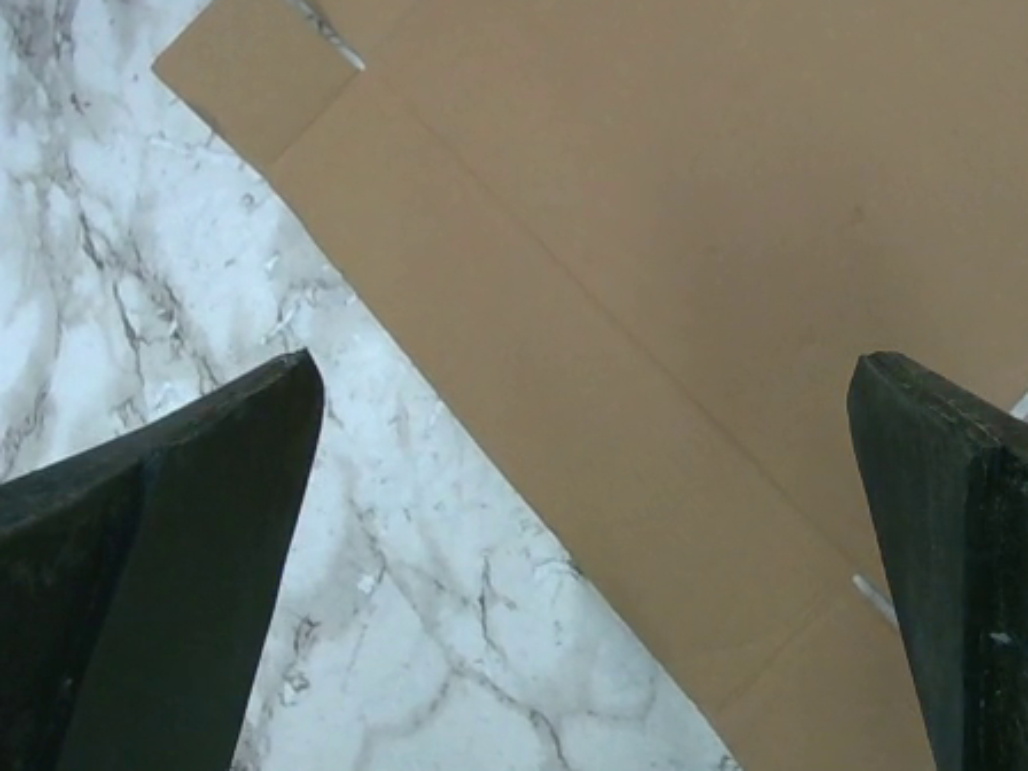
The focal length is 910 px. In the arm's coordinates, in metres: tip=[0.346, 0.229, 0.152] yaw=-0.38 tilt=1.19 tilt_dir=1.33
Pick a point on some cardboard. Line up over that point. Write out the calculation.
Cardboard: at (799, 37)
Where the gripper would land: (734, 438)
Offset right in the image ≈ 0.028 m
Offset up in the image ≈ 0.129 m
Image right, in the arm's axes = (cos(yaw), sin(yaw)) = (cos(-0.38), sin(-0.38)) = (0.929, -0.371)
Image up, in the arm's axes = (-sin(yaw), cos(yaw)) = (0.371, 0.929)
Move = offset right × image right + offset up × image up = 0.028 × (0.929, -0.371) + 0.129 × (0.371, 0.929) = (0.074, 0.109) m
Target = tip + move = (0.346, 0.229) + (0.074, 0.109) = (0.420, 0.338) m
Length of the move = √(0.074² + 0.109²) = 0.132 m
Lined up to begin with (within 0.02 m)? 0.132 ≥ 0.02, so no
